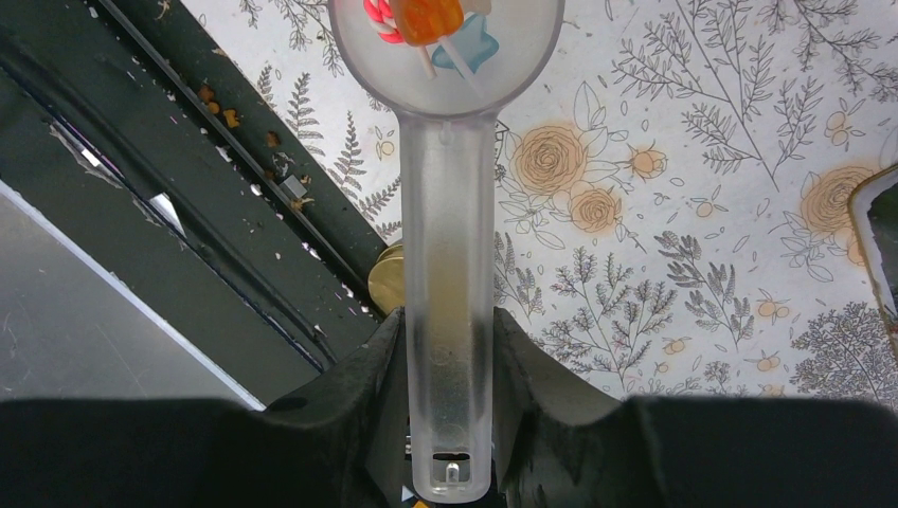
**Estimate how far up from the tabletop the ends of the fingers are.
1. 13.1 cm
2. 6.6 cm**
1

